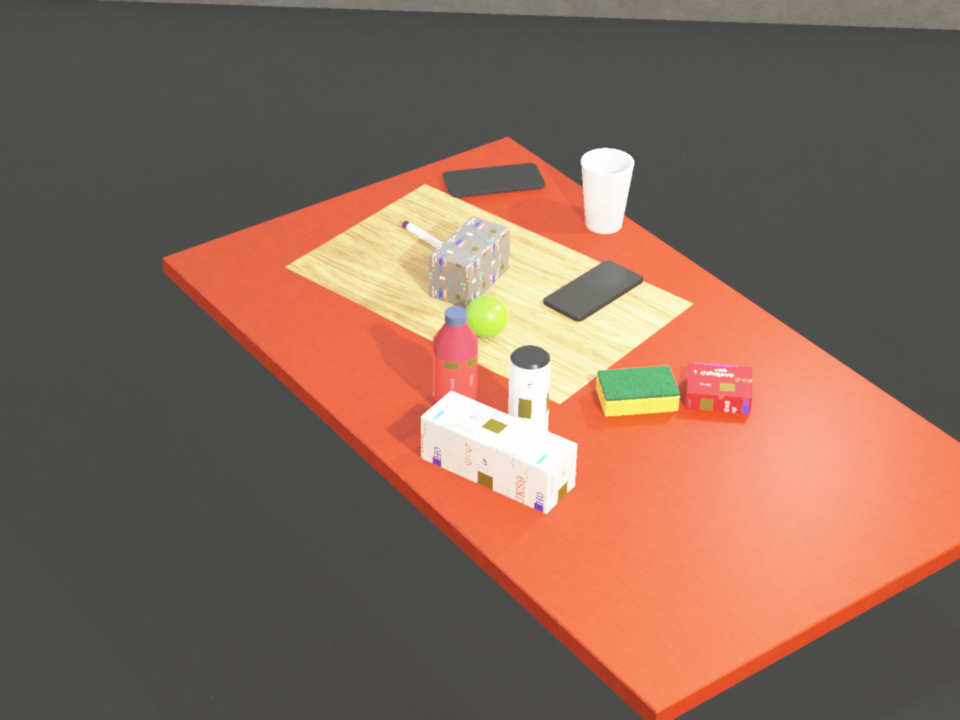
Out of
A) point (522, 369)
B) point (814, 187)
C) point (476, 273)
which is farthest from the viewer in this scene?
point (814, 187)

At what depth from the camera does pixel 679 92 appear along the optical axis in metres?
5.34

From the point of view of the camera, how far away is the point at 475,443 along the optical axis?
2.50 meters

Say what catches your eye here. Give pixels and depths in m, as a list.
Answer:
- marker (421, 234): 3.006 m
- sponge (637, 390): 2.654 m

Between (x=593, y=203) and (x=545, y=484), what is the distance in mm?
678

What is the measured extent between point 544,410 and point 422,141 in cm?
261.2

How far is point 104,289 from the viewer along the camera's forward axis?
451.4cm

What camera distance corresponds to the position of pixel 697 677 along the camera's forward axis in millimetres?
2259

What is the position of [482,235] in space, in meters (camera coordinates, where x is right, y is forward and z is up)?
(0.004, 2.887, 0.184)

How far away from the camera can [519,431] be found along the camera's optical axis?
2514 mm

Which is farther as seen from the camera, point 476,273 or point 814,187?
point 814,187

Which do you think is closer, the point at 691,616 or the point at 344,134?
the point at 691,616

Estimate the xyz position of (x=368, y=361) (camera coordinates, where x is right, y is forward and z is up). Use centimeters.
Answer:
(-15.7, 275.3, -0.2)

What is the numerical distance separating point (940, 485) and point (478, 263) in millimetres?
737

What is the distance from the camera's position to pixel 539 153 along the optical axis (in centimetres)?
505.6

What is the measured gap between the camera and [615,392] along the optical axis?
264.9 centimetres

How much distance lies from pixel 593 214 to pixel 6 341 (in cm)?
181.4

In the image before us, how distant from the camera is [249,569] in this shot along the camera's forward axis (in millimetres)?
3746
